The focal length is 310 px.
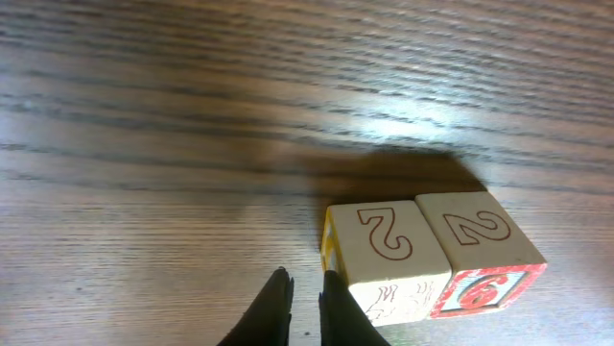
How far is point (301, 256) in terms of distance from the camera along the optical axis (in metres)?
0.122

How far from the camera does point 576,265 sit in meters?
0.160

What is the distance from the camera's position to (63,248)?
10.2cm

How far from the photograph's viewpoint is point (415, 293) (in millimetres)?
87

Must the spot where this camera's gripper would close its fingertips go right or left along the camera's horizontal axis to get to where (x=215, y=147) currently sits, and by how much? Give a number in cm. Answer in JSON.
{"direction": "left", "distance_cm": 2.4}

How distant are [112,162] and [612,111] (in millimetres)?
148

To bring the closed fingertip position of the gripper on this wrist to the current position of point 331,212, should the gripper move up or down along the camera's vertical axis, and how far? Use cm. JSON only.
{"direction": "up", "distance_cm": 2.2}

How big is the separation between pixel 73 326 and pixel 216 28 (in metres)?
0.143

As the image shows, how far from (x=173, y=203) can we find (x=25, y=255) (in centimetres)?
5.5

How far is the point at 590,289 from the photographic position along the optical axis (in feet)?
0.602

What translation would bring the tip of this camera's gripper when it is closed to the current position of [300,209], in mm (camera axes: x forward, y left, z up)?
(10, 1, 23)

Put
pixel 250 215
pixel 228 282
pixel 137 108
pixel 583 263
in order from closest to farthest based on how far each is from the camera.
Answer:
pixel 137 108 → pixel 250 215 → pixel 228 282 → pixel 583 263

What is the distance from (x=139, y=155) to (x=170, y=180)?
0.011 m

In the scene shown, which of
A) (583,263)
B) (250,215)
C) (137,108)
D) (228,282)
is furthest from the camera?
(583,263)

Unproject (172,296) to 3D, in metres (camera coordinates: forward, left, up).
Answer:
(0.128, 0.055, -0.051)

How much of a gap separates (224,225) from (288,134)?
4.1 centimetres

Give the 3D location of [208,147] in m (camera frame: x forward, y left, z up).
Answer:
(0.084, 0.026, 0.007)

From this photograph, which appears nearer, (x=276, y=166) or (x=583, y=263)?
(x=276, y=166)

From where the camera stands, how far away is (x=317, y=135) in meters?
0.087

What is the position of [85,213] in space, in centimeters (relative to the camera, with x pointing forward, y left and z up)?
(9.3, 6.6, -1.3)

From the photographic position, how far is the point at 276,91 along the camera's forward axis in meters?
0.076

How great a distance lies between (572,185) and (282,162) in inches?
4.39

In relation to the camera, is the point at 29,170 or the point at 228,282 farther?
the point at 228,282

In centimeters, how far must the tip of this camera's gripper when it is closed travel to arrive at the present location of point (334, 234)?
1.8

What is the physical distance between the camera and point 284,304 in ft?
0.268

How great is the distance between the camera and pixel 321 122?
0.084 m

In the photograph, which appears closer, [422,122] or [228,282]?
[422,122]
